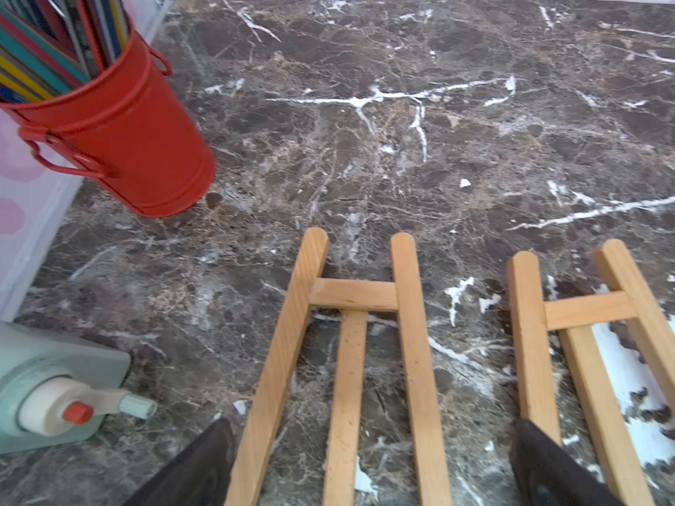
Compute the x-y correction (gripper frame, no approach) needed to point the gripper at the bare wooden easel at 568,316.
Right by 0.141 m, down by 0.039 m.
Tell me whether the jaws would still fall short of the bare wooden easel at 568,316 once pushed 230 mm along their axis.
Nope.
